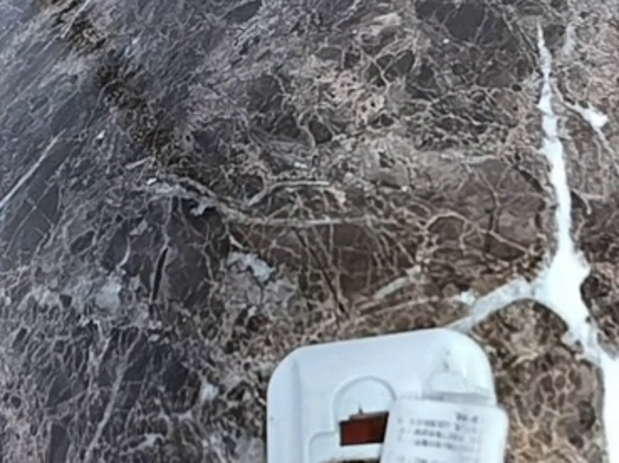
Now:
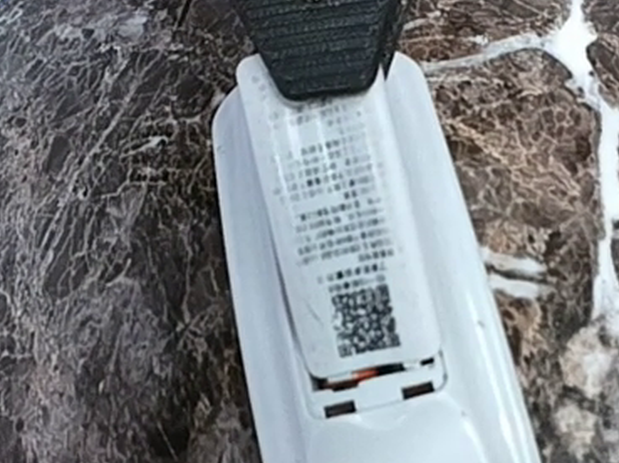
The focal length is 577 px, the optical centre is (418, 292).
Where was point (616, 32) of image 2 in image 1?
[609, 259]
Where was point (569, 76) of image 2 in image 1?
[565, 328]
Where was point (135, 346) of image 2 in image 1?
out of view
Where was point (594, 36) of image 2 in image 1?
[587, 269]
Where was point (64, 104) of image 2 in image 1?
[55, 387]
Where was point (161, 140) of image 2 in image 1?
[157, 438]
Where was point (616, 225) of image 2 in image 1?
out of view
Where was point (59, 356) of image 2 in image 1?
out of view
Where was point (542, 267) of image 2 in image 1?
out of view
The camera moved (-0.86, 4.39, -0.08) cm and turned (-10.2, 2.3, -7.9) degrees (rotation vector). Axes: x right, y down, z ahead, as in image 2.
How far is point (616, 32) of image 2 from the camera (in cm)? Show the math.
Same point in image 1: (609, 259)
Lens distortion: too large to triangulate
Estimated depth ≈ 14.0 cm
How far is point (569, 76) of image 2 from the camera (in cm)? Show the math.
Same point in image 1: (565, 328)
Lens distortion: too large to triangulate
Estimated depth ≈ 13.6 cm
